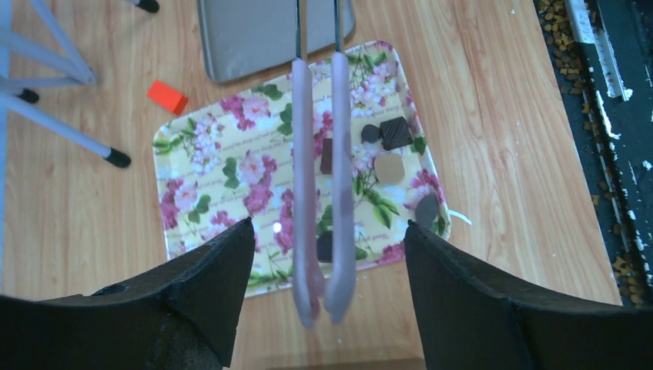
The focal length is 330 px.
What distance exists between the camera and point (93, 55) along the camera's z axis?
46.2 centimetres

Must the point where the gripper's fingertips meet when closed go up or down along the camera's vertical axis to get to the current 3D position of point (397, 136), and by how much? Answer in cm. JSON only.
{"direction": "up", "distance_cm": 6.6}

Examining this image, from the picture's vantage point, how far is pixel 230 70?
392 mm

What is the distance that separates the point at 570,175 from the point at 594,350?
0.289 meters

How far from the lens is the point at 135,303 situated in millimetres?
60

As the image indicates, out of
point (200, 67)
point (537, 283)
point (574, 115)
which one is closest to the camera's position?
point (537, 283)

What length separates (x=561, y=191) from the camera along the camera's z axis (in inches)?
11.17

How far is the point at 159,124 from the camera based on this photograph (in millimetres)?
413

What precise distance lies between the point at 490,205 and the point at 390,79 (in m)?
0.155

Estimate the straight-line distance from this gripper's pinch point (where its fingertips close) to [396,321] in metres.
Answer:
0.198

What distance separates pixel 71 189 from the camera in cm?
43.9

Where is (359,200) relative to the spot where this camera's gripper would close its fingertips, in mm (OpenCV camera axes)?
(28, -5, 177)

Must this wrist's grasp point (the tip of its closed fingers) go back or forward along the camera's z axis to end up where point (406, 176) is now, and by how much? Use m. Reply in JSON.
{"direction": "forward", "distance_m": 0.169}

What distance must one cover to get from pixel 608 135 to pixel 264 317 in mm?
358

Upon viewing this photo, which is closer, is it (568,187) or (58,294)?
(568,187)

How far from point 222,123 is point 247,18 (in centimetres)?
13.2

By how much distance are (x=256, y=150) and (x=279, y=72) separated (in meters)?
0.094

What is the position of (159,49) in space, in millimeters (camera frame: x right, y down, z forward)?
(-225, -180, 431)

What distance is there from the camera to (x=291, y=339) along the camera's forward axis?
0.330 metres

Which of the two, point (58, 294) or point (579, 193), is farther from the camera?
point (58, 294)

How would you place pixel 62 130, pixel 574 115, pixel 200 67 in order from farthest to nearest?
pixel 200 67 → pixel 62 130 → pixel 574 115

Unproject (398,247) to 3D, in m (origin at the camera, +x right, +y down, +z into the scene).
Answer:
(0.061, 0.055, 0.311)

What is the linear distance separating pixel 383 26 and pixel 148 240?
0.361 metres

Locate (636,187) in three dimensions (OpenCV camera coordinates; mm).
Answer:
(249, 0, 270)

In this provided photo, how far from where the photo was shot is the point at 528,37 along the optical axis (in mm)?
308

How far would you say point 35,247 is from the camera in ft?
1.447
